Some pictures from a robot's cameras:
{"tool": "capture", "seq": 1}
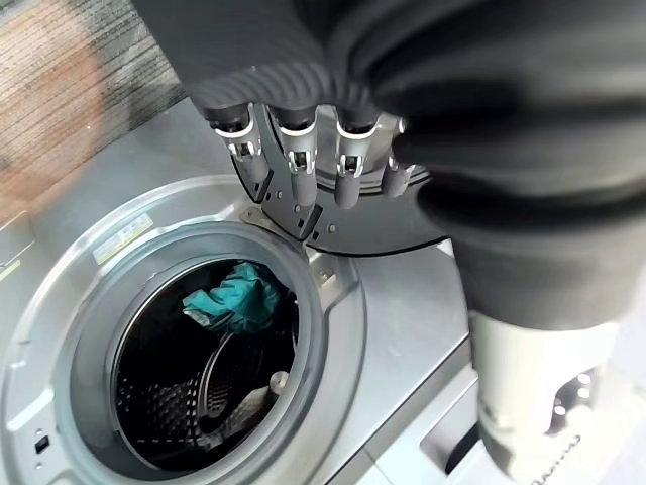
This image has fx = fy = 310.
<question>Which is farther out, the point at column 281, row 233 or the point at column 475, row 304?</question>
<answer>The point at column 281, row 233 is more distant.</answer>
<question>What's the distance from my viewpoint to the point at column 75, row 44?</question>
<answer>I'd estimate 17.1 in.</answer>
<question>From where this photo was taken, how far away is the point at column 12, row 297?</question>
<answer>Somewhere near 16.0 in.</answer>
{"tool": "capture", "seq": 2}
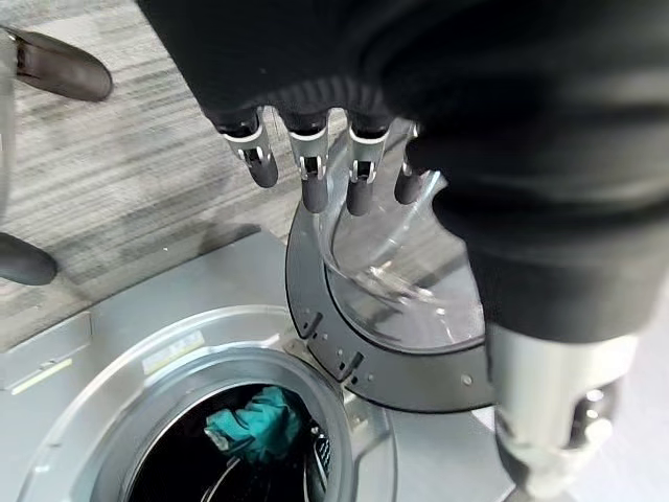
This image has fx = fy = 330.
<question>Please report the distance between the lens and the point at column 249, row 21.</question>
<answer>2.4 in from the camera.</answer>
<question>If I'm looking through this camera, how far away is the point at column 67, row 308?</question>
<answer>22.0 in from the camera.</answer>
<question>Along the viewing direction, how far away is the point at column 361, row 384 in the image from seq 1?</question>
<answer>Roughly 11.0 in.</answer>
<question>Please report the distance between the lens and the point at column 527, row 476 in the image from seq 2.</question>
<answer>Roughly 3.0 in.</answer>
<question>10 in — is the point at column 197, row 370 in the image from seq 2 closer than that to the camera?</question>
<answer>no</answer>
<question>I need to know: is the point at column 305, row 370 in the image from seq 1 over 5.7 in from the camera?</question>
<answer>yes</answer>
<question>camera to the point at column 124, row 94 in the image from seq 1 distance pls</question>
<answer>It's about 19.6 in away.</answer>
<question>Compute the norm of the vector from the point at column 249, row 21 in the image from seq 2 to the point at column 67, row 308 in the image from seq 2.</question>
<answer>26.8 in</answer>
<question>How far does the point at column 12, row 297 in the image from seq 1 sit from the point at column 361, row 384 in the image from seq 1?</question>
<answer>Best guess: 18.3 in.</answer>
